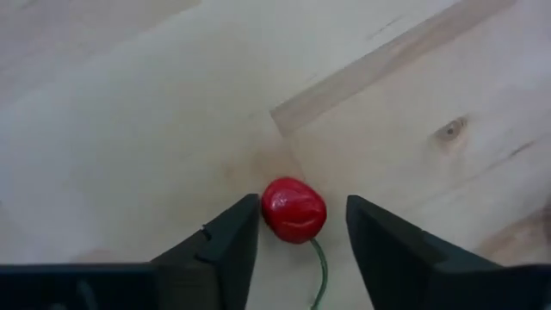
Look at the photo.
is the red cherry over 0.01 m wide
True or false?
true

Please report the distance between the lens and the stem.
approx. 0.119 m

